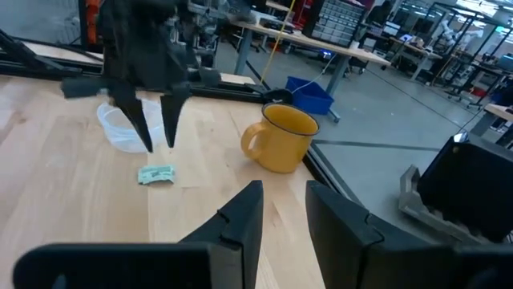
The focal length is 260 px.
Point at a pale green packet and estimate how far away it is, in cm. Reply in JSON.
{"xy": [152, 173], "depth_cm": 38.9}
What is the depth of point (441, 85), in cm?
522.1
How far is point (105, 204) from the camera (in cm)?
32.7
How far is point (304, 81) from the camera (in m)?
3.079
